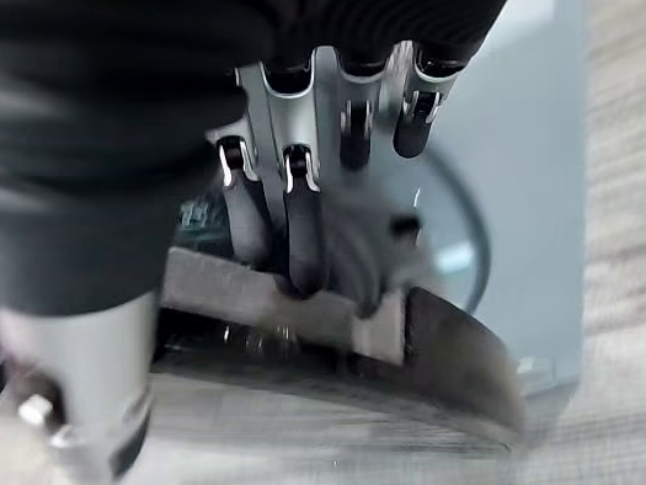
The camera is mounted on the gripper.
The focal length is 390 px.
> Can you tell how much farther the camera is from the spot at x=243, y=211 than from the spot at x=361, y=79? Tell me briefly.
Approximately 3.3 centimeters.
> Can you tell how much farther the camera is from the spot at x=398, y=180 than from the spot at x=133, y=319? Tell me briefly.
Approximately 15.4 centimeters.
> How far from the camera would you say the spot at x=539, y=67 is? Tell me briefly.
The depth is 19.7 centimeters.
> If I'm looking through this camera, how far away is the spot at x=478, y=371? Tell me briefly.
Estimated at 21.5 centimeters.
> The spot at x=463, y=147: more than 33 centimeters from the lens or not?
no
